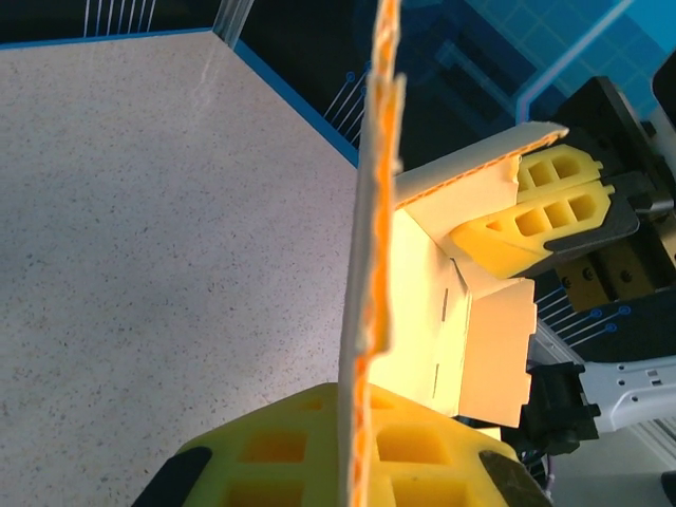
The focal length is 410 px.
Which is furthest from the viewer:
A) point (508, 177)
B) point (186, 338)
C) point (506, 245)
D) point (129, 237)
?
point (129, 237)

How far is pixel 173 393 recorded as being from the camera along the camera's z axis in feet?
1.219

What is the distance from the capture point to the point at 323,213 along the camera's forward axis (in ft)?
2.052

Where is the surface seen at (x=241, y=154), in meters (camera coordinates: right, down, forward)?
(-0.142, -0.144, 0.602)

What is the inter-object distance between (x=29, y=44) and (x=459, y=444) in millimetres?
674

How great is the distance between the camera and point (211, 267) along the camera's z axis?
1.534ft

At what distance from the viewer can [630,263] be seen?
0.192 m

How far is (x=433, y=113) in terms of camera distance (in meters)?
0.704

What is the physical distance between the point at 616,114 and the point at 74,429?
1.345 ft

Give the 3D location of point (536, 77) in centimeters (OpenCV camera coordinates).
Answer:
(29.6, -26.2, 60.9)

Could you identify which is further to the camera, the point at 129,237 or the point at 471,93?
the point at 471,93

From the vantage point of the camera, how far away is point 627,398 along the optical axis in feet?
1.356

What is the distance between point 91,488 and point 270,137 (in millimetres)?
516

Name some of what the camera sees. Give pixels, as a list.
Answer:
- cardboard [370,211]

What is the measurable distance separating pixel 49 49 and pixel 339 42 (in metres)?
0.438

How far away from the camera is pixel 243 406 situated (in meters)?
0.398

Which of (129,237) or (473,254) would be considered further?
(129,237)

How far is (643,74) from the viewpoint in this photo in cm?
54.4
